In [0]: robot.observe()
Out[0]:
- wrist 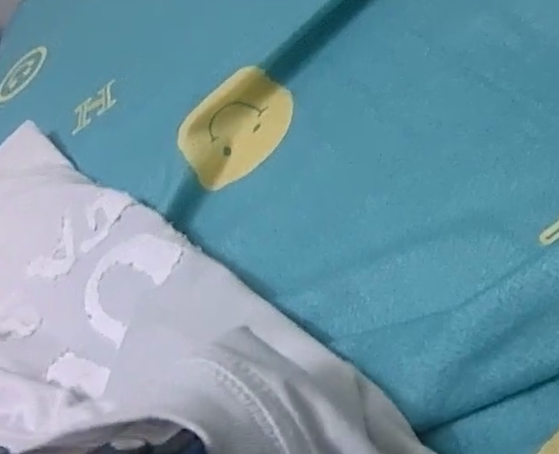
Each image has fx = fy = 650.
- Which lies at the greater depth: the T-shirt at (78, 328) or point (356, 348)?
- the T-shirt at (78, 328)
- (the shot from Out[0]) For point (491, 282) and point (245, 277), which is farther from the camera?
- point (245, 277)
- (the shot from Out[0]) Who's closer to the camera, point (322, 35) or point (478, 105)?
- point (478, 105)
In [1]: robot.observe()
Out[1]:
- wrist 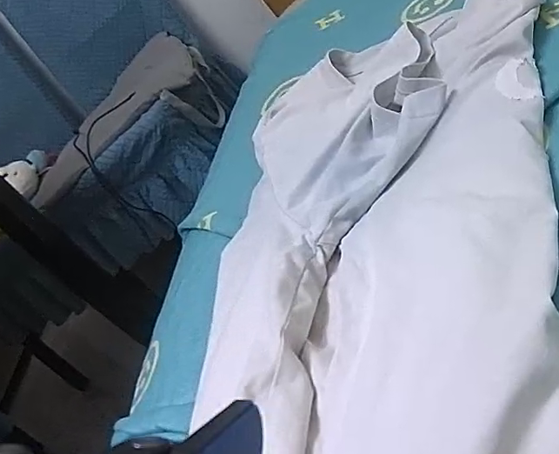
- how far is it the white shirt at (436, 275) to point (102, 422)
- approximately 125.7 centimeters
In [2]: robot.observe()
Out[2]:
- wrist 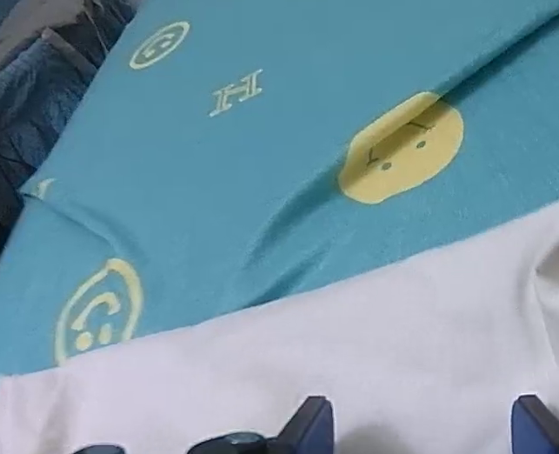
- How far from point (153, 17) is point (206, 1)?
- approximately 9.8 centimeters
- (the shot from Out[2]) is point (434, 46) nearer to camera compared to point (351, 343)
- no
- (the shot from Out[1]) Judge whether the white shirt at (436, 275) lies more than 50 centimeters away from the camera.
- no
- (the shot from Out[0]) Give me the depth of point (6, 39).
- approximately 78.0 centimeters
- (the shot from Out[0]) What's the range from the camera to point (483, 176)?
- approximately 25.0 centimeters
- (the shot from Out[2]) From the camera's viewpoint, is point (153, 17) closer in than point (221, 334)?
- no
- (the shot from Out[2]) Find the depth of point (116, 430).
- approximately 23.5 centimeters
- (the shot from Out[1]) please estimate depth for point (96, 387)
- approximately 152.1 centimeters
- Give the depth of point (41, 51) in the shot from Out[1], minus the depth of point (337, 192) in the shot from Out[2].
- 114.5 centimeters
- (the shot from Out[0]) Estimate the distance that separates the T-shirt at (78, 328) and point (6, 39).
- approximately 64.4 centimeters
